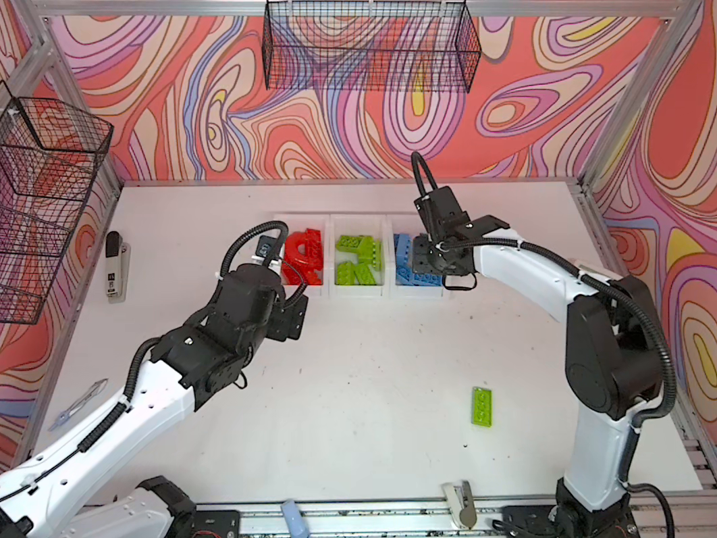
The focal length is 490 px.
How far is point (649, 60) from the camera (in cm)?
102.0
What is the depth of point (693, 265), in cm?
91.5
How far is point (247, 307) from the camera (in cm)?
58.0
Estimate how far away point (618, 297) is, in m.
0.553
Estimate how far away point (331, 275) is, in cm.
98.2
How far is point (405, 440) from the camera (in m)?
0.843
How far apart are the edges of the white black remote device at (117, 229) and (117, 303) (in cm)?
16.7
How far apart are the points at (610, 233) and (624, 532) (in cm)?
68.1
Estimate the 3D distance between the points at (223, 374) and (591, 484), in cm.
48.2
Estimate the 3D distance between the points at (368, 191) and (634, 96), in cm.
62.8
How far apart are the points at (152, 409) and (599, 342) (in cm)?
45.7
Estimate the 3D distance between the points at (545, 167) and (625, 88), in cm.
25.8
